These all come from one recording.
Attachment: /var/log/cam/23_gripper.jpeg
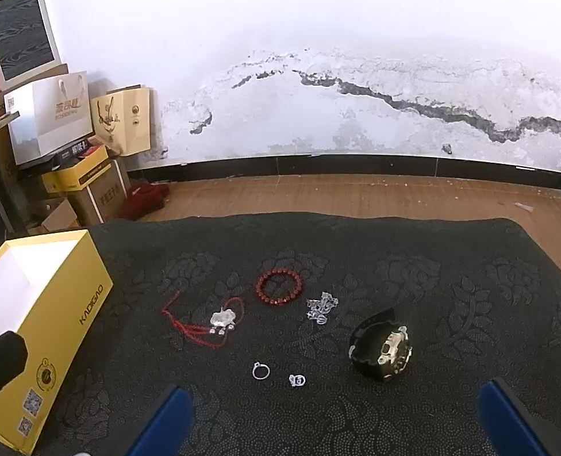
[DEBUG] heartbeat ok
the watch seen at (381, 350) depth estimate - 31.3cm.
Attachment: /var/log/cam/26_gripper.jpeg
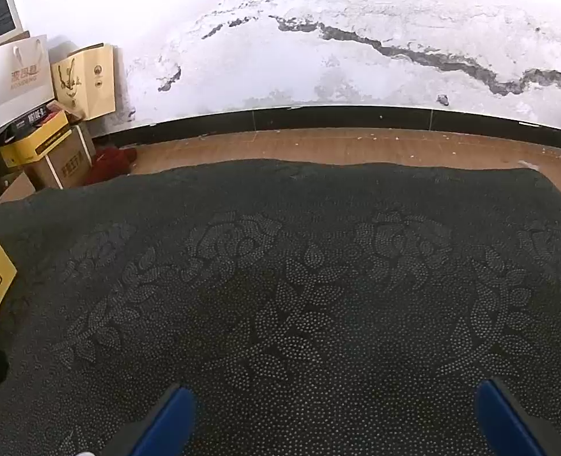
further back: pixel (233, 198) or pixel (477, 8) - Pixel (477, 8).
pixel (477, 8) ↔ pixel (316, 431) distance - 155.5cm.
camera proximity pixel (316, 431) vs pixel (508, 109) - Pixel (316, 431).
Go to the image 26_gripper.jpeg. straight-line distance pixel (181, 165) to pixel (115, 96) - 58.4cm.
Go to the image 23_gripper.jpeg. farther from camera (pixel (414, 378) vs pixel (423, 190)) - Pixel (423, 190).
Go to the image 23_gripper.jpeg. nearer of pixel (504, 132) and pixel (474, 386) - Pixel (474, 386).
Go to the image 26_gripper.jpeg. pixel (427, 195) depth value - 35.4cm.
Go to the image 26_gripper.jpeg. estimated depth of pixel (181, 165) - 145.0cm.
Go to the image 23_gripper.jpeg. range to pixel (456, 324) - 37.2cm.
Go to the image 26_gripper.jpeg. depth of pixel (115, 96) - 153.4cm.
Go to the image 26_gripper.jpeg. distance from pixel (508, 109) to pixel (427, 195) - 138.6cm.
